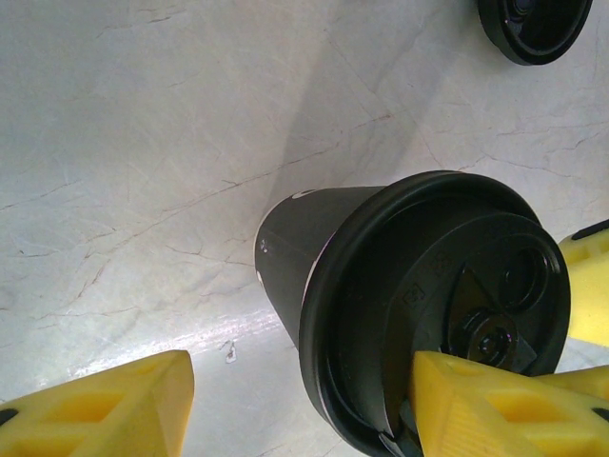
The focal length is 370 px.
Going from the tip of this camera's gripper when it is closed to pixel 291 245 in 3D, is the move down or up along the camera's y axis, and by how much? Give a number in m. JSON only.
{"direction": "up", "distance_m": 0.029}

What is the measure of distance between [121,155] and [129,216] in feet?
0.091

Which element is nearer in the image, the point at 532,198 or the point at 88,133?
the point at 88,133

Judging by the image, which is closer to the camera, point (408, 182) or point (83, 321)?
point (408, 182)

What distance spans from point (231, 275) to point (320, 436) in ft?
0.409

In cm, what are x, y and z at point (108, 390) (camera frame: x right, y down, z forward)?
(-3.6, 3.0, 7.0)

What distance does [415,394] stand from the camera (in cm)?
9.1

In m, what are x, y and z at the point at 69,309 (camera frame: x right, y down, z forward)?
(-0.105, 0.037, 0.170)

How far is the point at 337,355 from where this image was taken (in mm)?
104

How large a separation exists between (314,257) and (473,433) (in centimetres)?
6.6

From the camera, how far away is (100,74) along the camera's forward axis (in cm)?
15.8

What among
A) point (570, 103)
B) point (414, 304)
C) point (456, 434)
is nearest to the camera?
point (456, 434)

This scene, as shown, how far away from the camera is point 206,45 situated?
172 millimetres

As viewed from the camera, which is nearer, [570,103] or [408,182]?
[408,182]

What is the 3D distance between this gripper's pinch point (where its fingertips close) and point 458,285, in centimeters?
4.5

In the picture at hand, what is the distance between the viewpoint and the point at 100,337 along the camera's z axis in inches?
6.95

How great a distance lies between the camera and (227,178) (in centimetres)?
18.6

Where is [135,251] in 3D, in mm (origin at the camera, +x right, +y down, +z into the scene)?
(-77, 10, 176)

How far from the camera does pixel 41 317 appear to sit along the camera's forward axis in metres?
0.166

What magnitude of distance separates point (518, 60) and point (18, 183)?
0.269 m

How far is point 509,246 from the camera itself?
10.3 cm

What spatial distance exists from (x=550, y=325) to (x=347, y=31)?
0.165 m

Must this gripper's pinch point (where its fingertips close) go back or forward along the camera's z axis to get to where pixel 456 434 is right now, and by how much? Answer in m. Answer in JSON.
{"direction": "back", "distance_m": 0.024}

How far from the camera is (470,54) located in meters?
0.229

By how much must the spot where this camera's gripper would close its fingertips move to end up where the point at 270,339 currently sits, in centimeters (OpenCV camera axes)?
(-1.7, 2.7, 11.8)

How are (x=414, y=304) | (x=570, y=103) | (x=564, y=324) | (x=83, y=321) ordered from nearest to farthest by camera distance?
(x=414, y=304), (x=564, y=324), (x=83, y=321), (x=570, y=103)

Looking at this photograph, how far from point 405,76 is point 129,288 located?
18.7 cm
